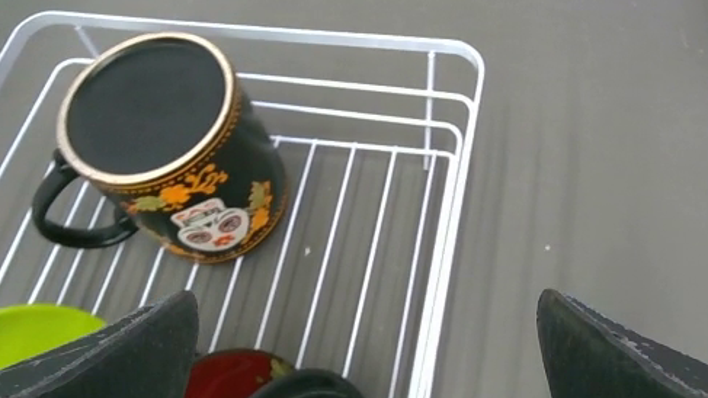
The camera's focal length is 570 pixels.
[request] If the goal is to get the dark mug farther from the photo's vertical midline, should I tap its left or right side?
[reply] right
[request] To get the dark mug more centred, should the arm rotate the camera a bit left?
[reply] yes
